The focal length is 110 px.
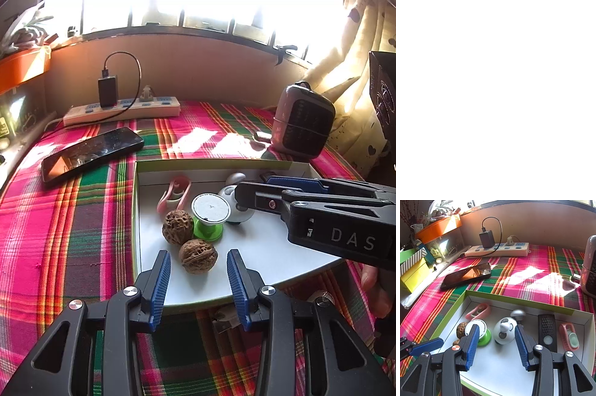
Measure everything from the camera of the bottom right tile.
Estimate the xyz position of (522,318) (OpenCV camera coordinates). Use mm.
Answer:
(39, 32, 161)

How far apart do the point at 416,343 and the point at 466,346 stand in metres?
0.102

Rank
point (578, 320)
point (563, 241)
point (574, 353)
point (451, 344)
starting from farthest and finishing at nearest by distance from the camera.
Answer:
point (563, 241), point (451, 344), point (578, 320), point (574, 353)

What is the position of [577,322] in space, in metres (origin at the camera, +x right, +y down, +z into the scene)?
(0.134, 0.041, 0.140)

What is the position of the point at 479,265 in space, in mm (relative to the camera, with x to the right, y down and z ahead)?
(-56, -101, 317)

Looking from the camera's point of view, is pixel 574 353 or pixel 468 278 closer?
pixel 574 353

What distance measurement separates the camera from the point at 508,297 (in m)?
0.171

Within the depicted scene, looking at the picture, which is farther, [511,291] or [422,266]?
[422,266]

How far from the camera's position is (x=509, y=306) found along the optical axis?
0.186 meters

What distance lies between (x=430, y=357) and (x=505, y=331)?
10.6 cm

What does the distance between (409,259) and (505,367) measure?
0.449 m

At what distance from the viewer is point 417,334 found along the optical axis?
7.80 inches

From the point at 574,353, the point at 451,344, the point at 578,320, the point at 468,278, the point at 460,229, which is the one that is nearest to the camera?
the point at 574,353

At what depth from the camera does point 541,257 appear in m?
0.308

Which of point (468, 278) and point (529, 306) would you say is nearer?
point (529, 306)

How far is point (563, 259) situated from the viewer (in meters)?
0.283

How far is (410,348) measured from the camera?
0.338ft

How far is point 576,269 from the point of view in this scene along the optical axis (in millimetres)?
242

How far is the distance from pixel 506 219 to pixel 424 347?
0.523 m

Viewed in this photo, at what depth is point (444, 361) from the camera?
58 mm

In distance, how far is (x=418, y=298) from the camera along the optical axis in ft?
0.998

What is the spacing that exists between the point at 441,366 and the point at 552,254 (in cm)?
40.4

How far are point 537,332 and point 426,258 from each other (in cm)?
61.3
